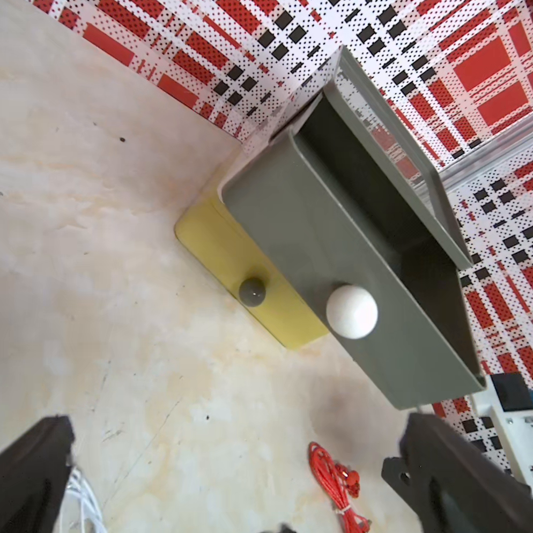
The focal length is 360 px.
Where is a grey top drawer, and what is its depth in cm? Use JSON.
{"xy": [330, 245], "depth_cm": 20.8}
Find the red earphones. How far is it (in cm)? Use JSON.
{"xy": [335, 473], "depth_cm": 37.6}
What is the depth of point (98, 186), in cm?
35.2
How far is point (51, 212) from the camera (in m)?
0.30
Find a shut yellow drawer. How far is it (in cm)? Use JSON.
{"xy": [229, 256], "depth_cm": 38.2}
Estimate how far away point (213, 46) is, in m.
0.53
